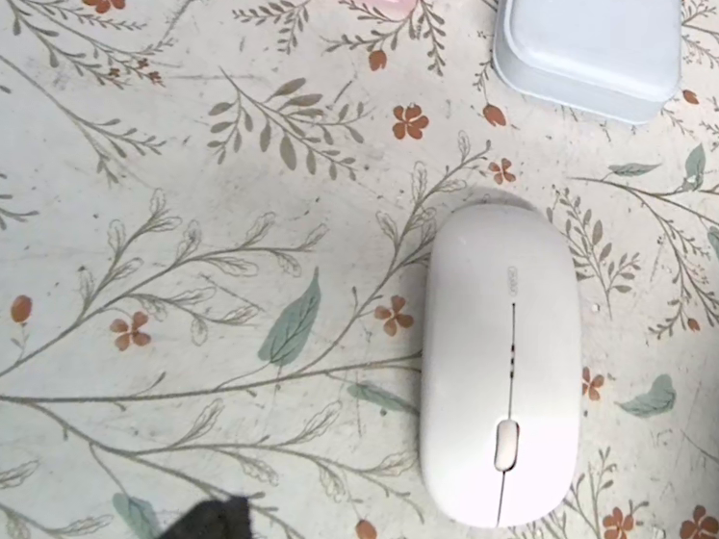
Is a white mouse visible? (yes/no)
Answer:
yes
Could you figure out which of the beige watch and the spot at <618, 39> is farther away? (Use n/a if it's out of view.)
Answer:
n/a
